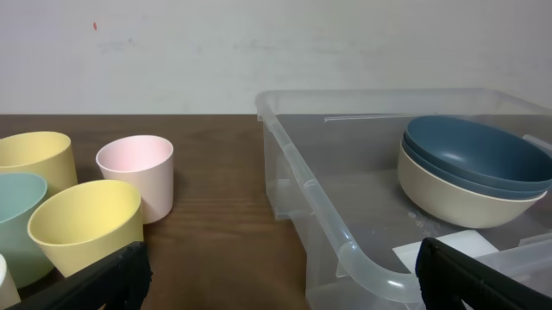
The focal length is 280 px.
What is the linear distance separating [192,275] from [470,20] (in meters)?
0.674

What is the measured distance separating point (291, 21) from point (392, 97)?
255 mm

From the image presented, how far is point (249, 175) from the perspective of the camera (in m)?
0.422

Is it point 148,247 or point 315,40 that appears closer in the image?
point 148,247

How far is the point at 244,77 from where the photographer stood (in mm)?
563

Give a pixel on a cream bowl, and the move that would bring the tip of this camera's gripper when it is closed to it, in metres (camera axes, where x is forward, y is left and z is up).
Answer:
[457,197], offset (0.215, -0.201, -0.013)

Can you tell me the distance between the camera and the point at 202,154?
1.522ft

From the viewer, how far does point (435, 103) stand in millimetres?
401

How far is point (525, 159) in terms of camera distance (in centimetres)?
34.3

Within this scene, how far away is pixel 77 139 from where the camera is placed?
48.2cm

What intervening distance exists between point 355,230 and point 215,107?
1.279 ft

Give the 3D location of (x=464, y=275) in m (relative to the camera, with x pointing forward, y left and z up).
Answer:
(0.067, -0.045, -0.029)

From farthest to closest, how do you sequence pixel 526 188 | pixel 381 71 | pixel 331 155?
pixel 381 71 > pixel 331 155 > pixel 526 188

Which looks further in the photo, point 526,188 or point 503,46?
point 503,46

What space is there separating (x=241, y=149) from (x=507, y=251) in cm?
38.7

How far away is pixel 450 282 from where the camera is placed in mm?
70

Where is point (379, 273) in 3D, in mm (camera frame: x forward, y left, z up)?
(136, -50, -57)

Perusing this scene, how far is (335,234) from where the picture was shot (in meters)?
0.156
